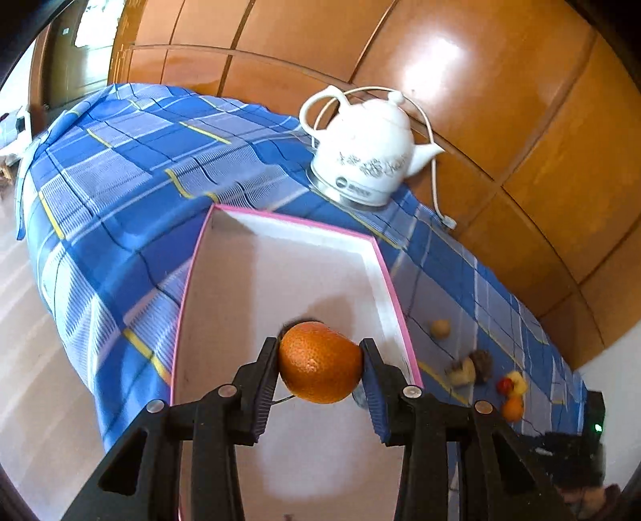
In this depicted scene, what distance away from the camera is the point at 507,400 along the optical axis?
0.797 ft

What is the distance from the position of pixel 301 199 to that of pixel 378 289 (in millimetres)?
169

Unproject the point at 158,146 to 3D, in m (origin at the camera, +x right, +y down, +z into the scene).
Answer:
(-0.269, -0.224, 0.304)

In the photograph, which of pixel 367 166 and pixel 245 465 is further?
pixel 367 166

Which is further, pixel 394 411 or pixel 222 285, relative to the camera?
pixel 222 285

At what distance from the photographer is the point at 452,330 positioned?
0.298 metres

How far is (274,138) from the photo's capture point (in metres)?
0.404

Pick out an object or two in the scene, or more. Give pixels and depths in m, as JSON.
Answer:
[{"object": "pink-rimmed tray", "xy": [385, 273], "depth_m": 0.257}]

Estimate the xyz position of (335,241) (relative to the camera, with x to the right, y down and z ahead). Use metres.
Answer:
(0.019, -0.043, 0.279)

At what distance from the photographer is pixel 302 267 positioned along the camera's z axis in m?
0.254

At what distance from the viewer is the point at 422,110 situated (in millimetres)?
366

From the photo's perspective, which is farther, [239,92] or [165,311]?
[239,92]

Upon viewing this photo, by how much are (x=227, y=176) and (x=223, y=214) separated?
0.341 ft

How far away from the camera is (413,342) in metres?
0.251

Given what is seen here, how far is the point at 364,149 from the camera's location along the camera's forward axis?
0.307m

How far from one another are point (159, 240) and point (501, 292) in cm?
61.6

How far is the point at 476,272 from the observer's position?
1.442 ft

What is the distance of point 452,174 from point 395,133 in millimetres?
227
